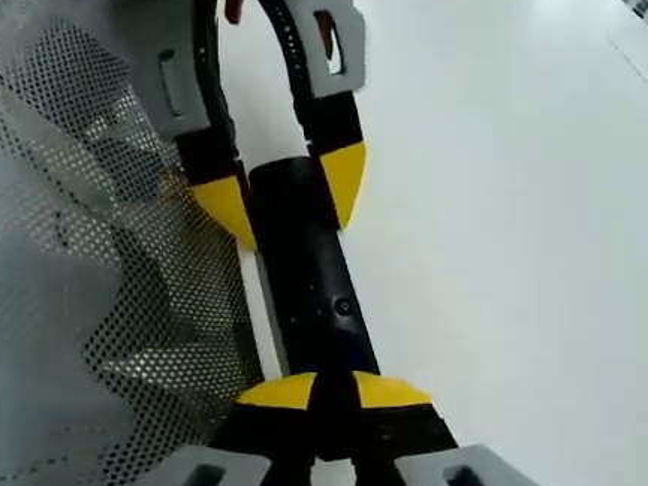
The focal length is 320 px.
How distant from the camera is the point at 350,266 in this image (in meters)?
0.159

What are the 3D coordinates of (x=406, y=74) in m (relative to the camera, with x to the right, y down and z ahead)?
(0.063, -0.130, 0.211)

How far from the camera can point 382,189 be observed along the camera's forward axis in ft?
0.573

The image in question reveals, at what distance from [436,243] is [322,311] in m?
0.072

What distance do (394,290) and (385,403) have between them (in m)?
0.077

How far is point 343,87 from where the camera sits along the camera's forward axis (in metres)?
0.114

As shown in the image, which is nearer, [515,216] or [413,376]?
[413,376]

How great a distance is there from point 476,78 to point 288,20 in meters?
0.186

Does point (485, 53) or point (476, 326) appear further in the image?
point (485, 53)

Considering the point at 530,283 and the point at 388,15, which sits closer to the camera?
the point at 530,283

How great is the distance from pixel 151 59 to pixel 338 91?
0.243 ft

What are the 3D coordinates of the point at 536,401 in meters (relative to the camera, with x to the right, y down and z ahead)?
(0.113, 0.087, 0.125)

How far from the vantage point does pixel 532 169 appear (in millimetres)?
176

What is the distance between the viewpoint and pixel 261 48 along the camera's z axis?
23.2cm

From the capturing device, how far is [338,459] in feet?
0.369

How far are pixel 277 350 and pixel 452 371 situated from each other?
0.283ft

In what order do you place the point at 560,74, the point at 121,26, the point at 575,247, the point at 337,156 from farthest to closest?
the point at 560,74 > the point at 575,247 > the point at 337,156 > the point at 121,26

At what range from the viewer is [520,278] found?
0.151m

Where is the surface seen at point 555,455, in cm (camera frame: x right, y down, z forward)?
(12.9, 12.3, 11.0)

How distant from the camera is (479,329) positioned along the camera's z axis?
0.143 m

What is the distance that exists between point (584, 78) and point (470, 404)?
13.47 inches

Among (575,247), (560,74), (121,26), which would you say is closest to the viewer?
(121,26)

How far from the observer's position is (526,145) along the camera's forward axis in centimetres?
18.3
